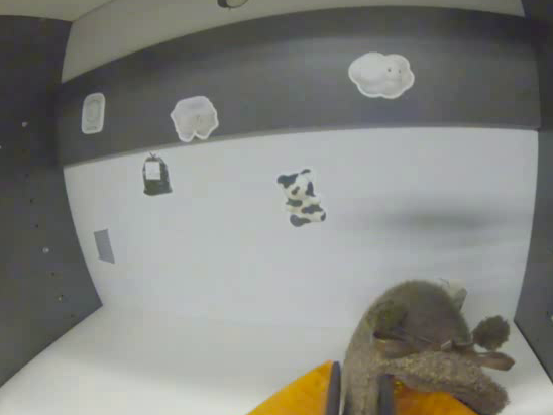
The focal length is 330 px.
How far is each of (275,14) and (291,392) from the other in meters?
0.294

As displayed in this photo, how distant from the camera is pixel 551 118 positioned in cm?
16.8

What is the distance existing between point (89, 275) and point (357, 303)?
1.122 ft

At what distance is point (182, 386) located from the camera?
9.32 inches

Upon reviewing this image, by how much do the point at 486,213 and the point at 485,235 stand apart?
23 millimetres

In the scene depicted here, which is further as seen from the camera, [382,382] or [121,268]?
[121,268]

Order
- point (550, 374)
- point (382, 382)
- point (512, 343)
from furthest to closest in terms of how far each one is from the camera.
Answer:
point (512, 343) → point (550, 374) → point (382, 382)

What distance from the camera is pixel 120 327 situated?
340mm

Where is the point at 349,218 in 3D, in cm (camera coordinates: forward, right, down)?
(25.9, 6.0, 1.0)

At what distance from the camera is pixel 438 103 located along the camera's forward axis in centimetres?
21.4

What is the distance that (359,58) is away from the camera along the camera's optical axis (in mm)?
223

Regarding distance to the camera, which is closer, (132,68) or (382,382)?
(382,382)

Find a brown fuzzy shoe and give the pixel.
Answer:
(426,341)

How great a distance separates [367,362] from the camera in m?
0.127

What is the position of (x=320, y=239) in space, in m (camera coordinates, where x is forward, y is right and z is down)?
(0.271, 0.037, 0.031)

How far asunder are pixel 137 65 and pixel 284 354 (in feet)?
1.151

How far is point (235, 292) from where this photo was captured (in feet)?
1.019

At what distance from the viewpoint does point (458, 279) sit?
0.803 ft
